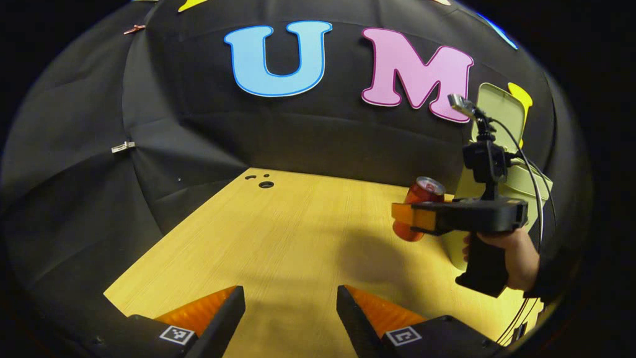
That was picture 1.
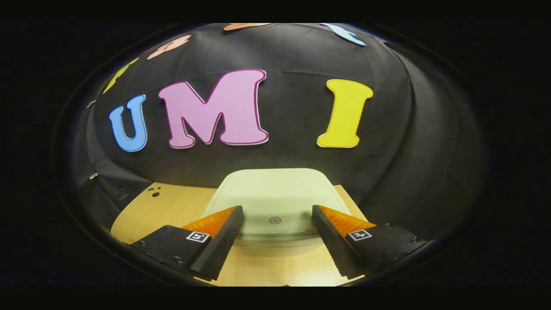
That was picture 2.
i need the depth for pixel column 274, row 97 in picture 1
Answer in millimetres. It's 584mm away.
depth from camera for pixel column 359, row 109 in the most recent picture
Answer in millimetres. Close to 331mm.
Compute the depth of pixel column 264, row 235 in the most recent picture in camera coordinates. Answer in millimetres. Looks like 134mm.
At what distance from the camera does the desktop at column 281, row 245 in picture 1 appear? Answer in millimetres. Close to 411mm.
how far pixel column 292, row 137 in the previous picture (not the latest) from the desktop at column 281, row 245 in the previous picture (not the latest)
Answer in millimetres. Around 423mm.
